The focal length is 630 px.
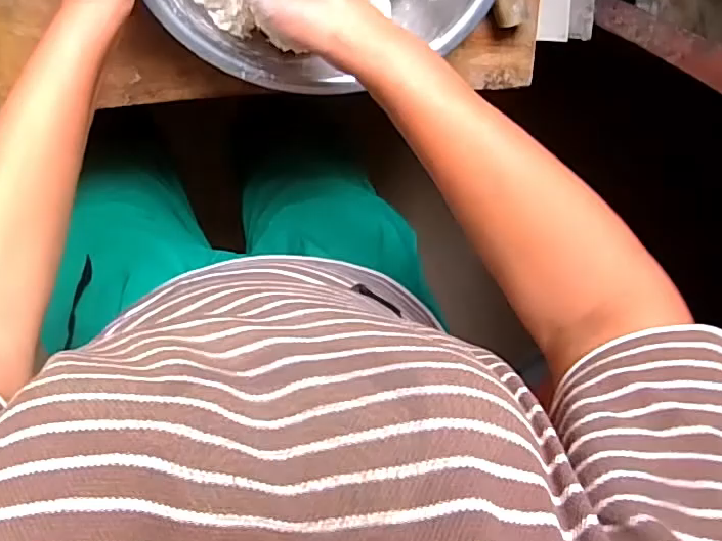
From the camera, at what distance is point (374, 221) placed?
2.084 feet

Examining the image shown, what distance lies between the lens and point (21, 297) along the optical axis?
0.309 metres

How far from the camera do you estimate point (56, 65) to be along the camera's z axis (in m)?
0.321

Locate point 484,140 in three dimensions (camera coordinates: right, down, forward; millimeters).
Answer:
(69, -70, 337)

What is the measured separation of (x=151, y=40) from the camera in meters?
0.480

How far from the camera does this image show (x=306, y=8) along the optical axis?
0.339 meters

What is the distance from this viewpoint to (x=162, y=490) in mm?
202

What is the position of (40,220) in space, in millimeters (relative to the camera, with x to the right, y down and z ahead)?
(-177, -30, 320)

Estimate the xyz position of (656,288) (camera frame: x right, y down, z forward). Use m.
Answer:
(0.165, 0.008, 0.322)

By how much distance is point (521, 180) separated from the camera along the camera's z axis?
0.333m

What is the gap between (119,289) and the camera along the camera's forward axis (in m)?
0.562

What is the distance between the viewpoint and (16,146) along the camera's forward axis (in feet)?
1.009
